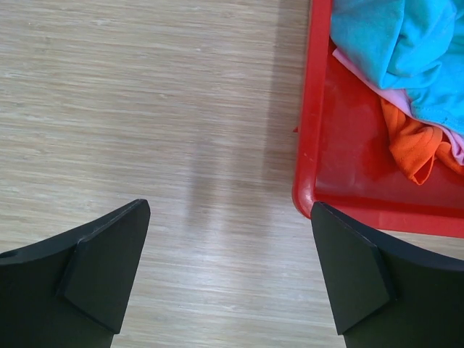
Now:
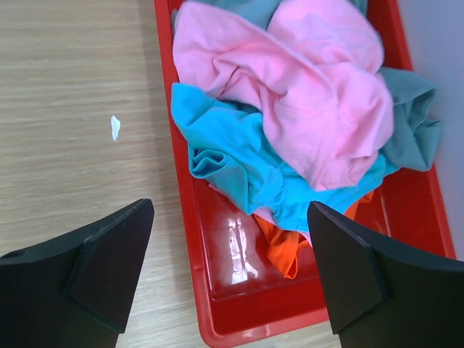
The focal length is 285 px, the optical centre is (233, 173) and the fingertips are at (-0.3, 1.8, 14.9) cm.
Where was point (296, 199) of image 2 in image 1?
[450, 87]
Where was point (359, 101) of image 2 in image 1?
out of view
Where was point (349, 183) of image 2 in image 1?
out of view
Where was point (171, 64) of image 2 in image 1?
out of view
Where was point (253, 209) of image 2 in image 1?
[390, 81]
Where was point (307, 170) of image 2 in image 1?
out of view
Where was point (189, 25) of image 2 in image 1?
out of view
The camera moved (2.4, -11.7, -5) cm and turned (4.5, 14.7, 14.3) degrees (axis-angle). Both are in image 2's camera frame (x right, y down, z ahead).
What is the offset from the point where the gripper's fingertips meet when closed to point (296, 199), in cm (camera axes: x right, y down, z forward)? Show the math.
Same point in image 1: (450, 87)
Lens distortion: small
With the camera's turn undone = (450, 87) rotated by (-4.5, -14.7, -14.3) degrees = (329, 85)
Shift in y = 85 - 199 = -114 px
Pixels from centre = 85 - 173 = -88 px
Depth = (focal length * move down - pixels from centre * move ahead) / shift = (285 * (-11.7) - (-88) * (-5)) / (-114) = (-3334.5 - 440) / (-114) = -3774.5 / (-114) = 33.1 cm
Right of the camera = (x - centre x) * depth / focal length = (296 - 233) * 33.1 / 285 = 7.3 cm
Down from the camera = (y - centre y) * depth / focal length = (199 - 173) * 33.1 / 285 = 3.0 cm
Offset = (right, down, depth) - fingertips = (7.3, 3.0, 33.1) - (-0.3, 1.8, 14.9) = (7.6, 1.2, 18.2) cm
Would closing now pinch that exact spot? no
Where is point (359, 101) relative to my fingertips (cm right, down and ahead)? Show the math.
Same point in image 1: out of view, so can't triangulate
Estimated depth ~ 25.4 cm
Right of the camera = (x - centre x) * depth / focal length = (359 - 233) * 25.4 / 285 = 11.2 cm
Down from the camera = (y - centre y) * depth / focal length = (101 - 173) * 25.4 / 285 = -6.4 cm
Offset = (right, down, depth) - fingertips = (11.2, -6.4, 25.4) - (-0.3, 1.8, 14.9) = (11.5, -8.2, 10.5) cm
Would closing now pinch that exact spot? no
